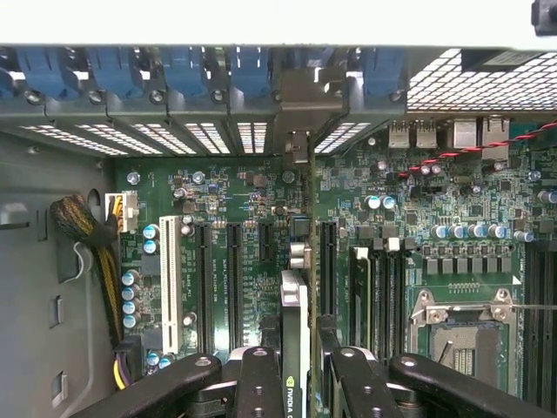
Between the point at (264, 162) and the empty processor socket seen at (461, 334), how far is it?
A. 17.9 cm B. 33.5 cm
A. 17.9 cm

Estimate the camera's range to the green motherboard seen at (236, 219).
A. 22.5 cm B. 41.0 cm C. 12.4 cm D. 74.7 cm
A. 22.5 cm

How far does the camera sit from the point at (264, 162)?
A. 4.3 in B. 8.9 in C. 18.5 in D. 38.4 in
B. 8.9 in

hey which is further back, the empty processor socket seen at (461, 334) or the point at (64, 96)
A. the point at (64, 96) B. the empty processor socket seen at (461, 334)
B. the empty processor socket seen at (461, 334)

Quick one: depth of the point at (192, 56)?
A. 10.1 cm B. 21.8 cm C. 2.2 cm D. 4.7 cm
A. 10.1 cm

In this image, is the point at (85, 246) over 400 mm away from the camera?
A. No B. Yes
A. No

